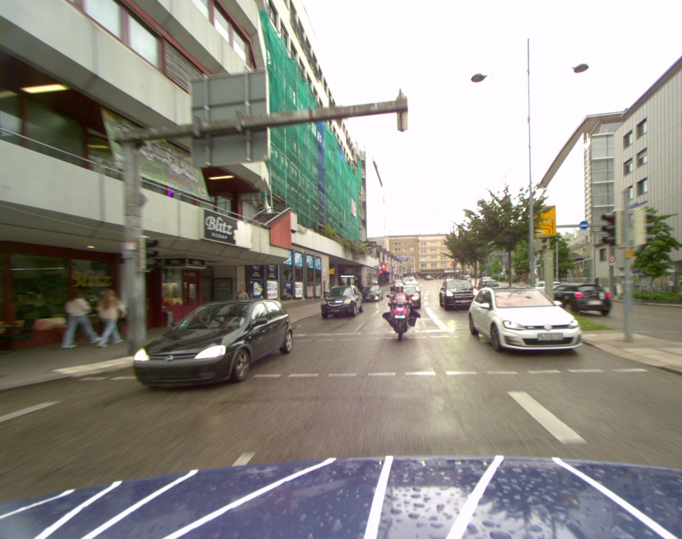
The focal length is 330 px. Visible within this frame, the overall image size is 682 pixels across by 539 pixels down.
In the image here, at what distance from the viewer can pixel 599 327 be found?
873 cm

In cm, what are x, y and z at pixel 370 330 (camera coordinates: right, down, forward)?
(121, 239, 1258)

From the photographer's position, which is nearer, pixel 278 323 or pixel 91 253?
pixel 278 323

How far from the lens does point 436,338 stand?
376 inches

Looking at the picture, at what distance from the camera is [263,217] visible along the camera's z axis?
63.6 ft

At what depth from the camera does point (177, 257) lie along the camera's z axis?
13431 millimetres

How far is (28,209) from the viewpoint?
313 inches

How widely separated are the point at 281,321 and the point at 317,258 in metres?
22.0

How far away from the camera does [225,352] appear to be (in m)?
5.47

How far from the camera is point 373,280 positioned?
60.4 m

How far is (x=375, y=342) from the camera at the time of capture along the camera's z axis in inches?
381

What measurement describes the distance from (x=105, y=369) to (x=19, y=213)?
143 inches

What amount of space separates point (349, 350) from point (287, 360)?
1.65 m

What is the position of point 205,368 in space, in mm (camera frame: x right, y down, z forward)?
(-2037, 1538, 5305)

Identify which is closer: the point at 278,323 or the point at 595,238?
the point at 278,323

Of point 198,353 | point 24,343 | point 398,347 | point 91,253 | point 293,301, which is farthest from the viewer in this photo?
point 293,301

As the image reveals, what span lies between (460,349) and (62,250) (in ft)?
39.7

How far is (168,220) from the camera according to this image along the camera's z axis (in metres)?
11.3

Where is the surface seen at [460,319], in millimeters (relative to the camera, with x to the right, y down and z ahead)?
(5348, 2220, 13757)

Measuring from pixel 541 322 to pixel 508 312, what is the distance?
3.26ft

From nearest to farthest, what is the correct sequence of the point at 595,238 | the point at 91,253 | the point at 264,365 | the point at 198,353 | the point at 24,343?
the point at 198,353
the point at 264,365
the point at 24,343
the point at 91,253
the point at 595,238

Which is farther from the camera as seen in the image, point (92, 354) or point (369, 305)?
point (369, 305)

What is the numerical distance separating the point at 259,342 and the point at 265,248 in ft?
33.9
